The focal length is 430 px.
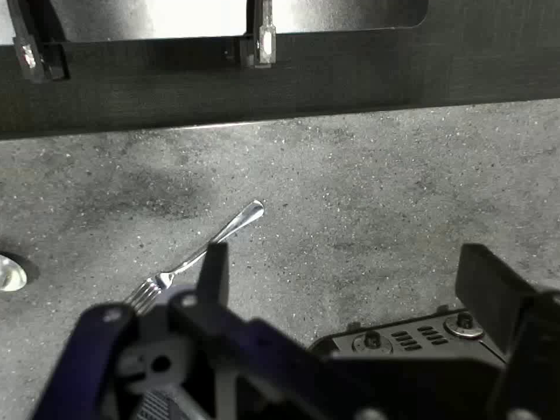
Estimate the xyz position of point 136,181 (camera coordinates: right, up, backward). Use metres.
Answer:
(-0.151, 0.030, -0.445)

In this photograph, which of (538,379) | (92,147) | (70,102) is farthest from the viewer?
(70,102)

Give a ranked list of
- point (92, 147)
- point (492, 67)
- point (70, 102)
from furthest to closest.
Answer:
point (492, 67) > point (70, 102) > point (92, 147)

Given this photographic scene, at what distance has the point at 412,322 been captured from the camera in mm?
628

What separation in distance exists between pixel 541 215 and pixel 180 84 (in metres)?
0.863

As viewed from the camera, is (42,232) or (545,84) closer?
(42,232)

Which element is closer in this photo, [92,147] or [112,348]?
[112,348]

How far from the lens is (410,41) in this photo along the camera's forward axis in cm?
123.7

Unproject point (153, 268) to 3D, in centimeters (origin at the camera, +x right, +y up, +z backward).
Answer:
(-14.5, -6.7, -48.2)

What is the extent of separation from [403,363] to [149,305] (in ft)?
1.457

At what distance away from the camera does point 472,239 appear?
0.616 m

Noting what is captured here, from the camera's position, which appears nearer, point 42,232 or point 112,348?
point 112,348

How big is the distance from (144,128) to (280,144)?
0.485 ft

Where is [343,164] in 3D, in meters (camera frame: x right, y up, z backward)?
(0.075, 0.054, -0.513)

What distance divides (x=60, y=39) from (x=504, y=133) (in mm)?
527

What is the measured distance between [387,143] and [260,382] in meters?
0.472

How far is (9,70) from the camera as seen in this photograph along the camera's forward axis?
3.297 feet

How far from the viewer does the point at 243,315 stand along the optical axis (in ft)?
1.773

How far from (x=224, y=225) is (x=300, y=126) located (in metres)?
0.141

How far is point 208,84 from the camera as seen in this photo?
1131 mm

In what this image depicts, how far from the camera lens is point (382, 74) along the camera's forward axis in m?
1.249

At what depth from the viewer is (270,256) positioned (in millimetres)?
523

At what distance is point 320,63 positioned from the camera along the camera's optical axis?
1190 millimetres
